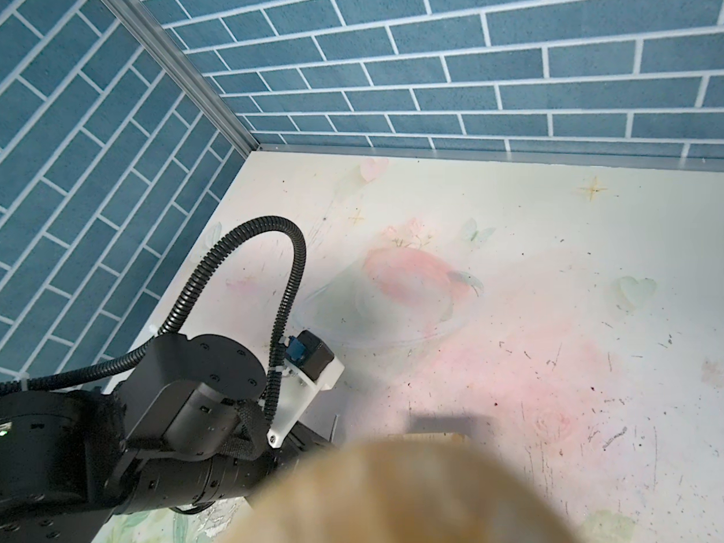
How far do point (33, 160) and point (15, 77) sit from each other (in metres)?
0.101

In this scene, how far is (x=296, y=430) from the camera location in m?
0.344

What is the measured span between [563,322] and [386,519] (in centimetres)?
36.3

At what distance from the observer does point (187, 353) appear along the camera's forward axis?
0.805 feet

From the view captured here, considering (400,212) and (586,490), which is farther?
(400,212)

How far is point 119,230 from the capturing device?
29.03 inches

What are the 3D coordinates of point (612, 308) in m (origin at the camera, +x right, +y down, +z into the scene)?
(0.263, 0.036, 0.376)

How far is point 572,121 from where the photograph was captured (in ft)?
1.563

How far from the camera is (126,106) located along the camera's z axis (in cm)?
72.3

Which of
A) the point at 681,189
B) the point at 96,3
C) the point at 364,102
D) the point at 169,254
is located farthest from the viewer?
the point at 169,254

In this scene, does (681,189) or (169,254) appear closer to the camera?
(681,189)

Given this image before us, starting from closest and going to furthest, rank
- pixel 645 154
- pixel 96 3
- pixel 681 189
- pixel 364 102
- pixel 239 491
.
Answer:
pixel 239 491, pixel 681 189, pixel 645 154, pixel 364 102, pixel 96 3

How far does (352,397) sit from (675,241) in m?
0.396

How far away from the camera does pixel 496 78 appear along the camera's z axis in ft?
1.590

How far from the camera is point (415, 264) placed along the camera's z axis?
0.522 meters

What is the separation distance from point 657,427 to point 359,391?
310mm

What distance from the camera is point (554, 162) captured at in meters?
0.501

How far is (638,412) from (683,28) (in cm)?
33.7

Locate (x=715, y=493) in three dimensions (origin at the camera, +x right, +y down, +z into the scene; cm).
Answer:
(28.7, 16.8, 27.0)

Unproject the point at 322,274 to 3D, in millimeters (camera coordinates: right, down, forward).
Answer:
(-54, 7, 594)

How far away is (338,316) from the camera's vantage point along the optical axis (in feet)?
1.774

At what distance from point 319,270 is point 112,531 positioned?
0.425m

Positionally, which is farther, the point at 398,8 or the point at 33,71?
the point at 33,71
